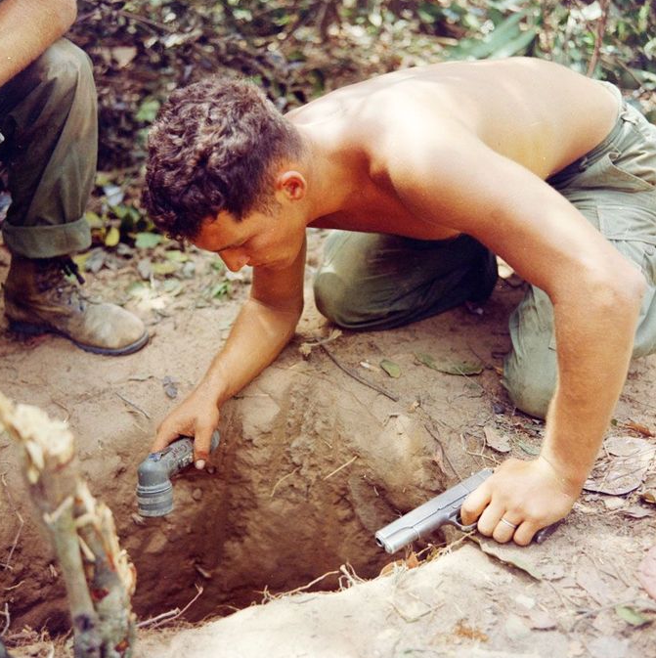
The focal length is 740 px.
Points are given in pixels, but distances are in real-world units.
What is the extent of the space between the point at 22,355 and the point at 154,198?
121 cm

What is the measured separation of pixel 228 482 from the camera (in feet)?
9.09

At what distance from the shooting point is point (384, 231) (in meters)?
2.59

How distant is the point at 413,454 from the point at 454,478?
18cm

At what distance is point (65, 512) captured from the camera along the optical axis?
4.11 feet

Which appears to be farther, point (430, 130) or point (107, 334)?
point (107, 334)

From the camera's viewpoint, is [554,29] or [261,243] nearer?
[261,243]

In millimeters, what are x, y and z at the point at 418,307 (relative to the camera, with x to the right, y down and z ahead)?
(376, -89, 3046)

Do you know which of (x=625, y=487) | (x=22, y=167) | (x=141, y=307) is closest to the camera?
(x=625, y=487)

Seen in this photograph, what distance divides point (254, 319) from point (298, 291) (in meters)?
0.19

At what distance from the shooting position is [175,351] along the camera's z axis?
2.94 meters

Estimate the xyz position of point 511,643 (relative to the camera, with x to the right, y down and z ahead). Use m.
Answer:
(0.42, 0.72, 1.69)

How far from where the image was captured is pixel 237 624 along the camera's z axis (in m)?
1.86

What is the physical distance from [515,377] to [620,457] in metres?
0.44

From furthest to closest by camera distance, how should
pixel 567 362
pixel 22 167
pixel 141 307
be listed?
pixel 141 307 > pixel 22 167 > pixel 567 362

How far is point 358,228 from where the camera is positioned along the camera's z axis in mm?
2568

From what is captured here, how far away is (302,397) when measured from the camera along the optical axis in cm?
271

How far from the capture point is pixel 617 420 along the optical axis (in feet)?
8.25

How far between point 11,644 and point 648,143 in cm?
269

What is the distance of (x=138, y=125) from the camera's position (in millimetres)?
3985

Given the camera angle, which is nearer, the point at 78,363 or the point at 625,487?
the point at 625,487

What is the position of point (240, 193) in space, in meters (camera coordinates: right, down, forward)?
(-0.23, -0.36, 1.95)

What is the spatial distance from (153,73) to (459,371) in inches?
98.1
